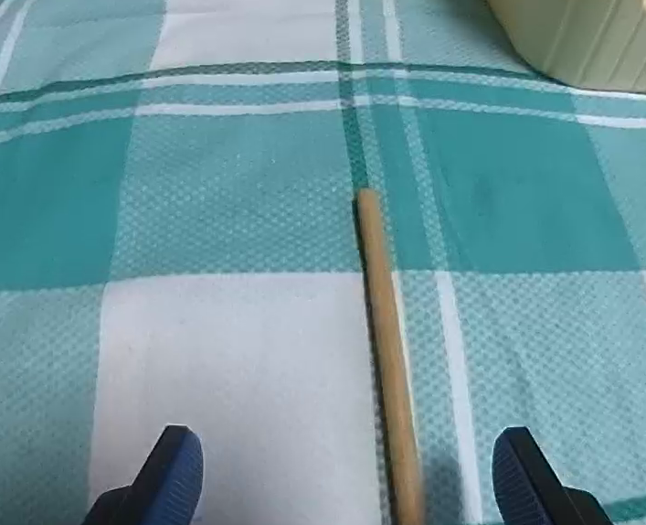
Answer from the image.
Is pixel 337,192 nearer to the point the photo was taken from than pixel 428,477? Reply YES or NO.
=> NO.
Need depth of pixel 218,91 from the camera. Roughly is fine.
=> 8 inches.
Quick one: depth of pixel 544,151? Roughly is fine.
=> 8 inches.
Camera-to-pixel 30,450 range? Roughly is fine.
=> 5 inches.
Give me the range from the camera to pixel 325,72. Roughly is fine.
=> 8 inches.
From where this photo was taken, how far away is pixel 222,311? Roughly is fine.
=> 6 inches.
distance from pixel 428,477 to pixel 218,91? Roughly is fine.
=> 6 inches.
